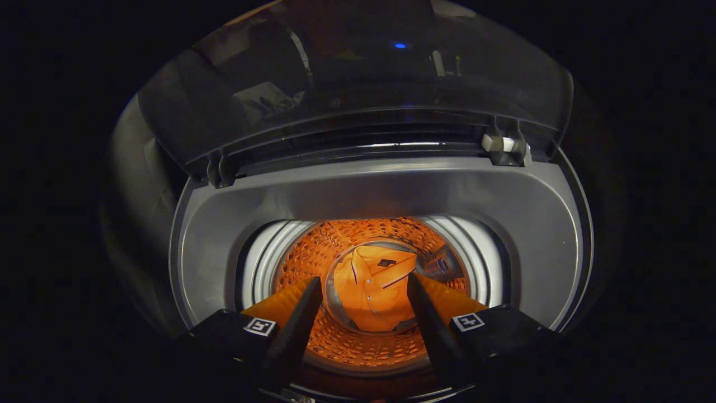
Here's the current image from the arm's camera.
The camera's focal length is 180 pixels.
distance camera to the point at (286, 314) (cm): 8.0
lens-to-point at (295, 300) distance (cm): 10.1
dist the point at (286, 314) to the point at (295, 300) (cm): 2.1
